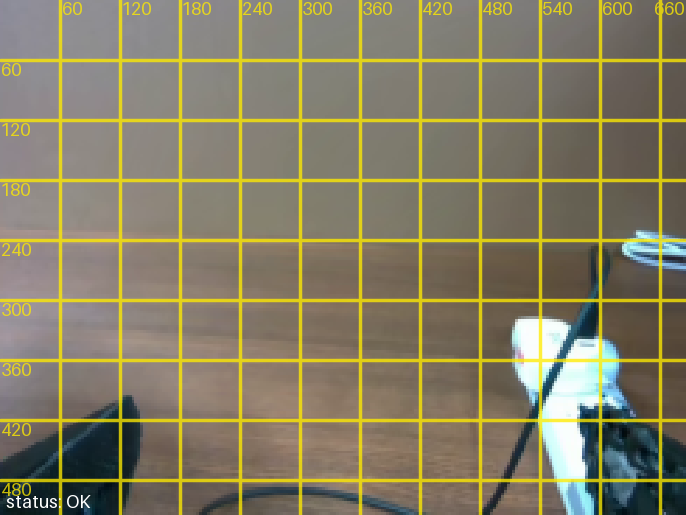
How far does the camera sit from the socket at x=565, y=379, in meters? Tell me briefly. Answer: Looks like 0.329 metres.
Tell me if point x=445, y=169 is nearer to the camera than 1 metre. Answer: yes
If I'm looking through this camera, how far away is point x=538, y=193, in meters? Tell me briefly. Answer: Estimated at 0.599 metres.
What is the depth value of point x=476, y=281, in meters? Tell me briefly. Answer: Its depth is about 0.548 metres.
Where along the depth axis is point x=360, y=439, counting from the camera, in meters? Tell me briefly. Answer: Close to 0.334 metres.
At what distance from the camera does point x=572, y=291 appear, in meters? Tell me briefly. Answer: 0.526 metres or so.
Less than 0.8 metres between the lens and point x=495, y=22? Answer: yes
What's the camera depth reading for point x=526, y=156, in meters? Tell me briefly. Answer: Maybe 0.580 metres.
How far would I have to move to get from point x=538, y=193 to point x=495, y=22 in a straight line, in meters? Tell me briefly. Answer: Estimated: 0.218 metres.
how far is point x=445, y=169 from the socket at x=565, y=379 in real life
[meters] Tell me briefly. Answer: Looks like 0.339 metres.
